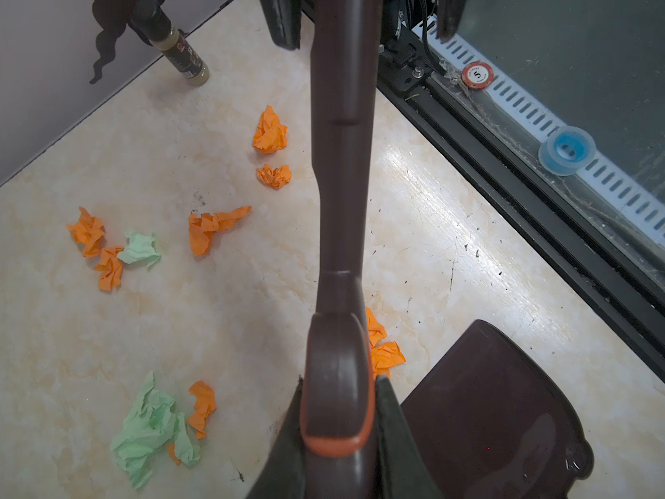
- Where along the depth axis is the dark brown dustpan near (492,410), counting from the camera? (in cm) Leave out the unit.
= 28.9
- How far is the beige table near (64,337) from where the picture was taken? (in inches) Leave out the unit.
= 15.7
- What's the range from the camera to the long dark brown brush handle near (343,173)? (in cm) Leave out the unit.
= 8.9
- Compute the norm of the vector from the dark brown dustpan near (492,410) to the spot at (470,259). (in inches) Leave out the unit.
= 5.8
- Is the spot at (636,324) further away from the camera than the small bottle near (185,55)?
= no
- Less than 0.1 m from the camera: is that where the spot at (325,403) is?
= yes
